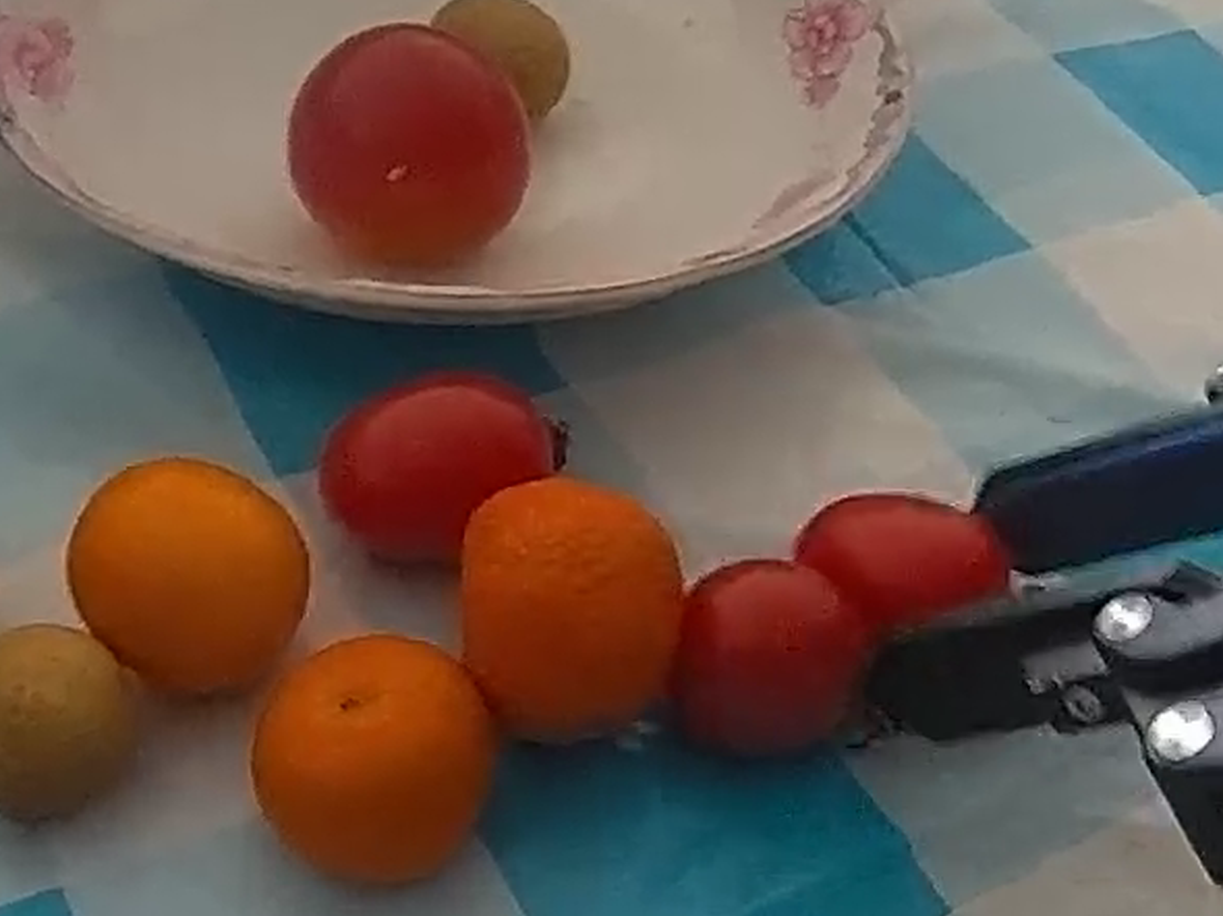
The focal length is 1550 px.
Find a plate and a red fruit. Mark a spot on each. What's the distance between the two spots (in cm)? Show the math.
Plate: pixel (146, 40), depth ≈ 30.5 cm
Red fruit: pixel (423, 452), depth ≈ 22.9 cm
Offset in the image plane ≈ 11.8 cm
Depth offset = 30.5 − 22.9 = 7.6 cm
Straight-line distance = √(offset in the image plane² + depth offset²) = √(11.8² + 7.6²) = 14.0 cm
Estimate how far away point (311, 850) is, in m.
0.20
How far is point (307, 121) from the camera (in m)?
0.25
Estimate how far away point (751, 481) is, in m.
0.26
